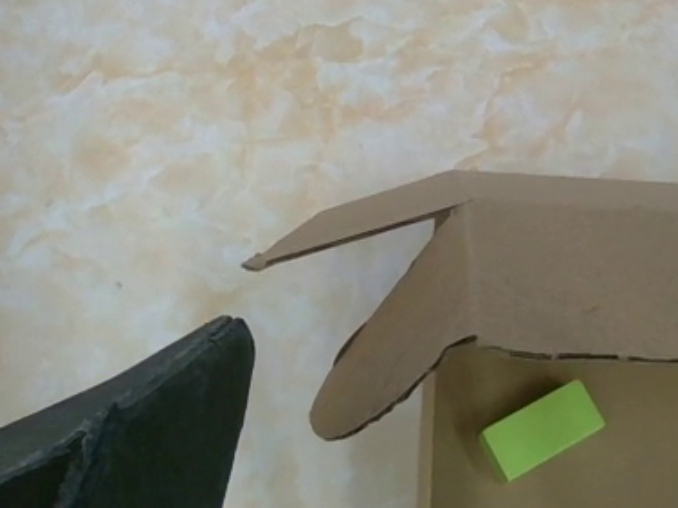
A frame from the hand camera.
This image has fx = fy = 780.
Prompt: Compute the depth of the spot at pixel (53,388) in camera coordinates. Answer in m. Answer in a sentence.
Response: From the look of it, the spot at pixel (53,388) is 0.386 m from the camera.

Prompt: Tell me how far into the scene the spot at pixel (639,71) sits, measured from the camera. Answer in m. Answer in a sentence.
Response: The spot at pixel (639,71) has a depth from the camera of 0.415 m.

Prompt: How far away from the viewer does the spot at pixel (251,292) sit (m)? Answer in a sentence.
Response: The distance from the camera to the spot at pixel (251,292) is 0.392 m.

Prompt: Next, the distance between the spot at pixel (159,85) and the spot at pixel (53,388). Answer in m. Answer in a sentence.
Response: Going straight from the spot at pixel (159,85) to the spot at pixel (53,388) covers 0.164 m.

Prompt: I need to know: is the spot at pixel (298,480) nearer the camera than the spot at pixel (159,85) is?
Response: Yes.

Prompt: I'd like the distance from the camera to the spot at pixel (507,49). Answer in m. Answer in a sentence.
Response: The spot at pixel (507,49) is at a depth of 0.426 m.

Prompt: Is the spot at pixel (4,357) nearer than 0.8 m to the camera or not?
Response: Yes.

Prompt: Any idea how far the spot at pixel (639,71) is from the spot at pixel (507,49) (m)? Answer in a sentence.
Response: A straight line from the spot at pixel (639,71) to the spot at pixel (507,49) would be 0.075 m long.

